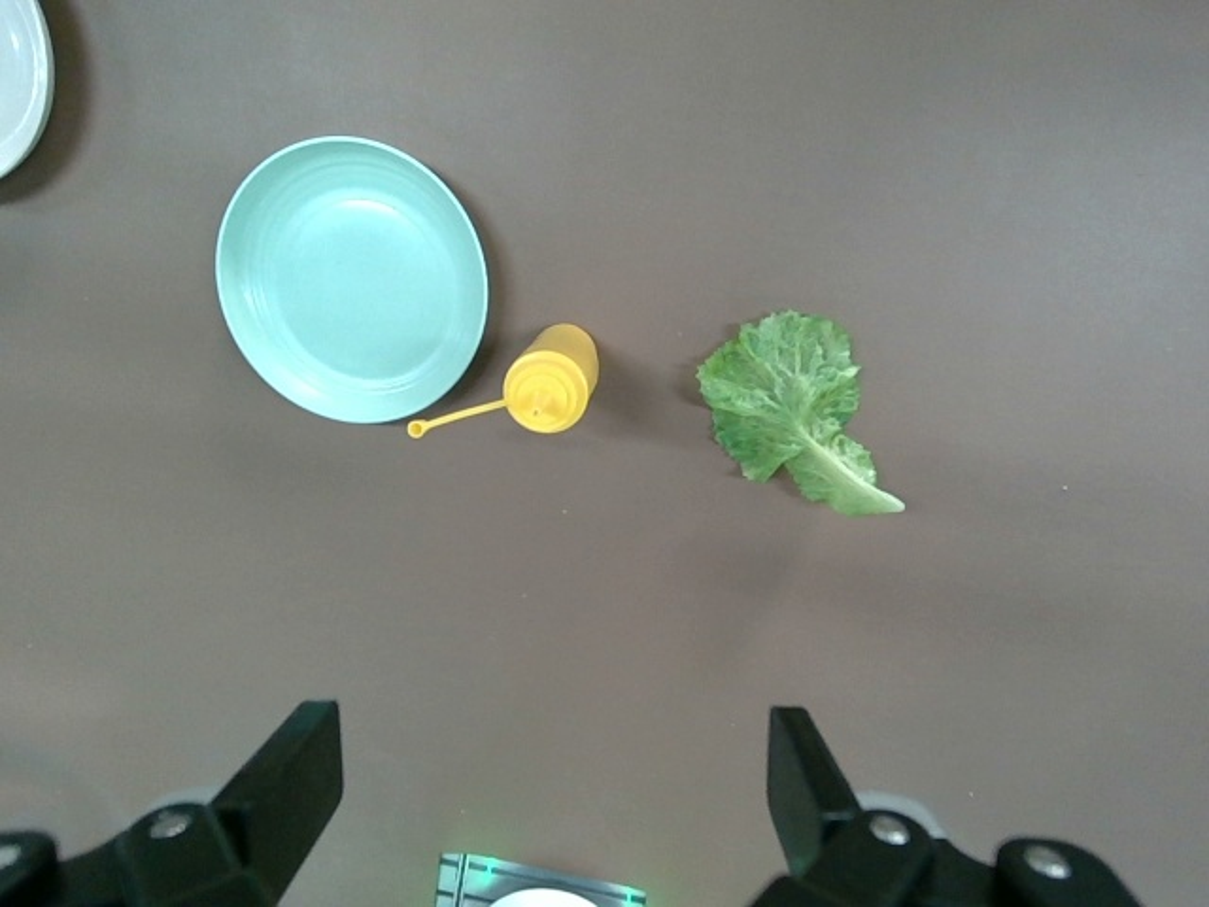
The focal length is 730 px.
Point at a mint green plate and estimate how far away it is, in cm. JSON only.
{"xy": [354, 278], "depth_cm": 53.5}
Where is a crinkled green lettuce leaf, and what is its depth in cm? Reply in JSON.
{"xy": [784, 405], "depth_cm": 52.4}
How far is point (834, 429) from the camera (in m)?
0.537
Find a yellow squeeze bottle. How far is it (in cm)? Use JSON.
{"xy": [550, 378], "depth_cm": 40.2}
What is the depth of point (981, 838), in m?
0.639
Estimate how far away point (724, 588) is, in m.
0.590
